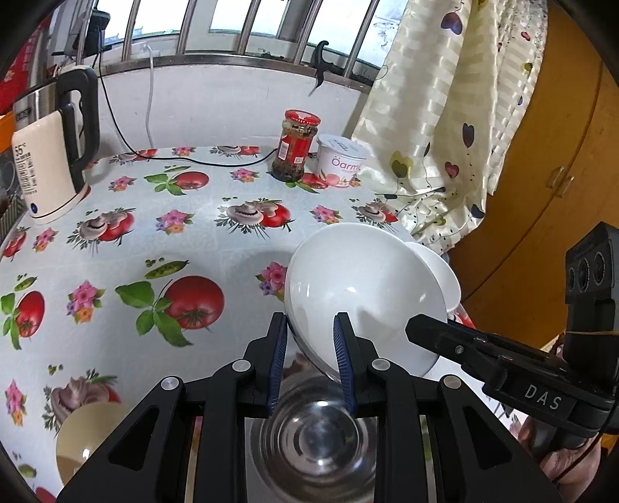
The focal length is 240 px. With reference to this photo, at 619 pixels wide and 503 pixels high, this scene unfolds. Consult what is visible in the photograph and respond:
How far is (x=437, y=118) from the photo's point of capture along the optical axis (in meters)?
0.444

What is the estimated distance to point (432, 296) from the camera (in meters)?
0.155

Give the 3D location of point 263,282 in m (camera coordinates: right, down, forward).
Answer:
(-0.052, 0.026, 0.274)

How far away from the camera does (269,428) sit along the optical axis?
0.150 metres

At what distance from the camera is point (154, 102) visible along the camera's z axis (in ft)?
1.216

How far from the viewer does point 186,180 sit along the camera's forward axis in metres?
0.373

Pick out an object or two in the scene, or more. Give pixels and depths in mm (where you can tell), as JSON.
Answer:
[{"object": "red-lidded jar", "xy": [296, 144], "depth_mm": 389}, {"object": "yogurt tub", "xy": [340, 160], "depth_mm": 436}, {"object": "flowered tablecloth", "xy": [116, 251], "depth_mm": 234}, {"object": "curtain", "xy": [445, 115]}, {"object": "steel bowl", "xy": [313, 437], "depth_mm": 171}, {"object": "kettle", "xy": [50, 162]}]

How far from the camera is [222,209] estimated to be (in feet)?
1.126

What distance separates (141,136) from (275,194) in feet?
1.281

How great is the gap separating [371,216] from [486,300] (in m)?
0.784

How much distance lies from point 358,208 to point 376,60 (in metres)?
0.530

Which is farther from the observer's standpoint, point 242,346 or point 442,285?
point 442,285

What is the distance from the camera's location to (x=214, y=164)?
1.392 feet

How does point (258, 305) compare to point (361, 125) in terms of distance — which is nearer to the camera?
point (258, 305)

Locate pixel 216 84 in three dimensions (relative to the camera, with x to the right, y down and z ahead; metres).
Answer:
(-0.209, -0.401, 0.404)

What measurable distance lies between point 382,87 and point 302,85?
0.663 ft

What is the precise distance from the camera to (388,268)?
0.569 ft

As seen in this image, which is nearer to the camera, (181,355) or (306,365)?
(181,355)
